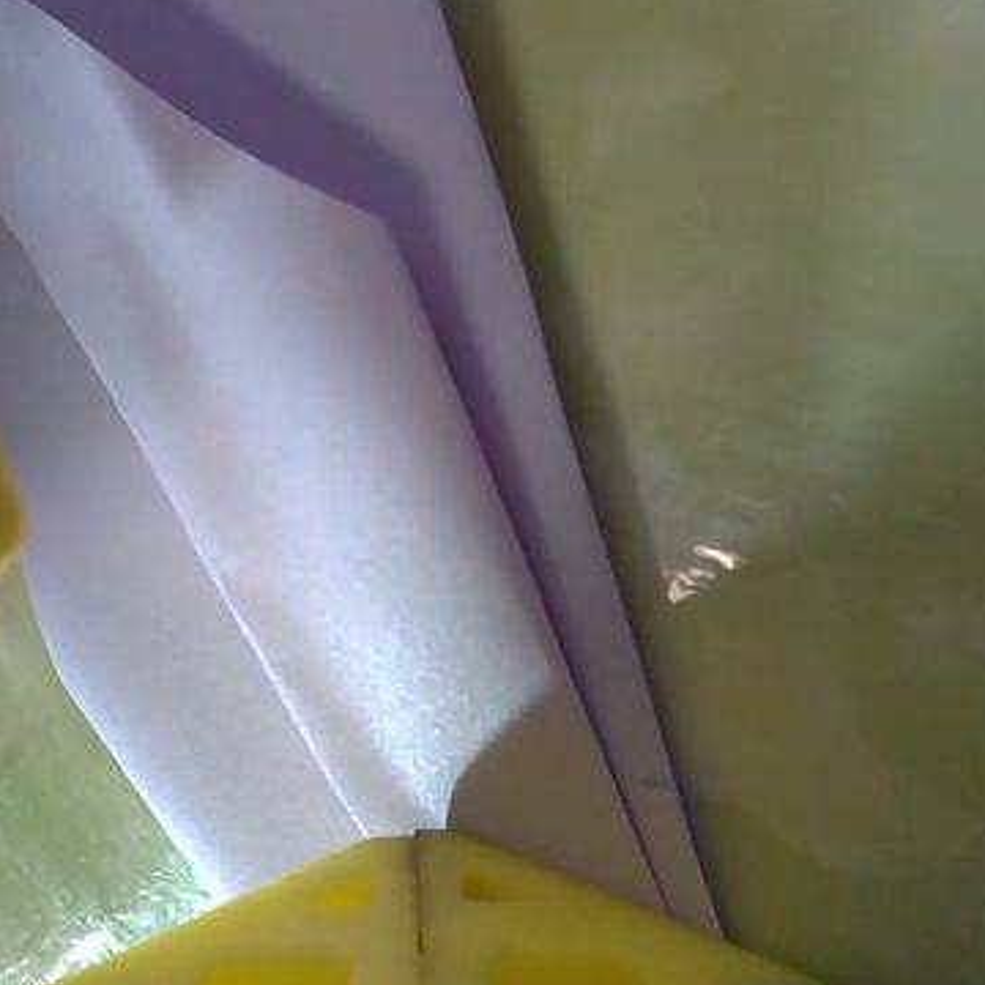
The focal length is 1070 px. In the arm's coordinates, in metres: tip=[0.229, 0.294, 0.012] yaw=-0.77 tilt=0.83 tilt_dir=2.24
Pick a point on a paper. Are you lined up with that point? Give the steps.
Paper: pixel (326, 603)
Going straight down, the gripper lands at: (442, 871)
Error right in the image ≈ -0.012 m
Error up in the image ≈ 0.024 m
Image right, in the arm's axes = (cos(yaw), sin(yaw)) = (cos(-0.77), sin(-0.77)) = (0.718, -0.696)
Image up, in the arm's axes = (-sin(yaw), cos(yaw)) = (0.696, 0.718)
Move = error right × image right + error up × image up = -0.012 × (0.718, -0.696) + 0.024 × (0.696, 0.718) = (0.008, 0.026) m
New position = tip + move = (0.229, 0.294) + (0.008, 0.026) = (0.237, 0.320) m
Length of the move = √(0.008² + 0.026²) = 0.027 m
Lined up (within 0.02 m)? 0.027 ≥ 0.02, so no
